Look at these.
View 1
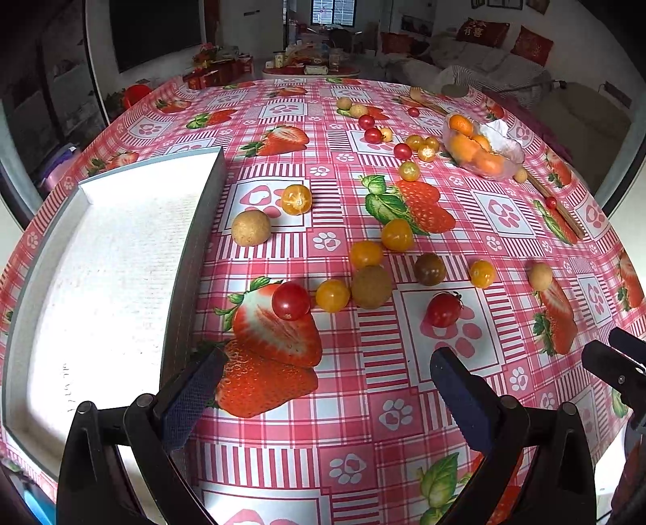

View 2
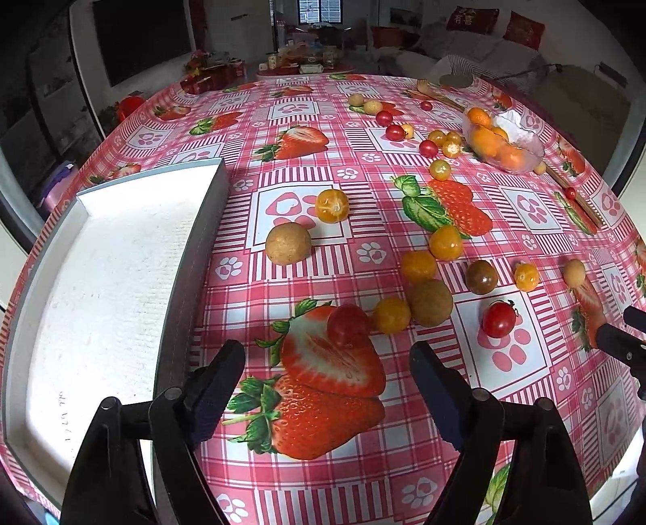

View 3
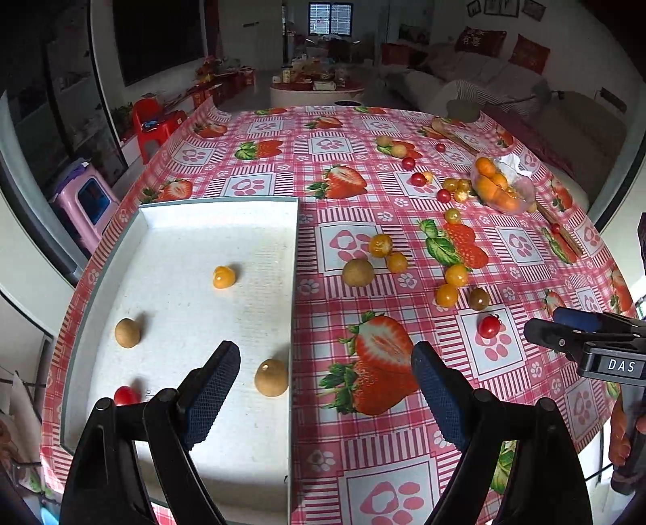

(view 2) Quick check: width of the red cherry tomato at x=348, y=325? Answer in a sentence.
Edge to edge, the red cherry tomato at x=348, y=325 spans 0.02 m.
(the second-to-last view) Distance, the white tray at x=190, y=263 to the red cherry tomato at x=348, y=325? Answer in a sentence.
The straight-line distance between the white tray at x=190, y=263 and the red cherry tomato at x=348, y=325 is 0.09 m.
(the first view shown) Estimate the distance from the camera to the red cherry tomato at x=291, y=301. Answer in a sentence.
The red cherry tomato at x=291, y=301 has a depth from the camera of 0.14 m.
